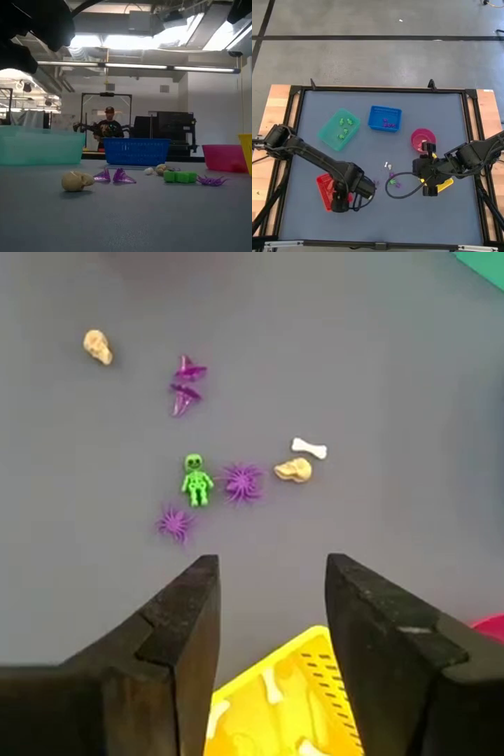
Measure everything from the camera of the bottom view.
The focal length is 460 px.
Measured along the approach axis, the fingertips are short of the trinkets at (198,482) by 19.0 centimetres.
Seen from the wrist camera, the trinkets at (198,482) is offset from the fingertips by 3.4 centimetres to the left.
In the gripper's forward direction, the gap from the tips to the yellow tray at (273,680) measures 13.6 centimetres.
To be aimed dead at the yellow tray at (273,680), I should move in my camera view down.
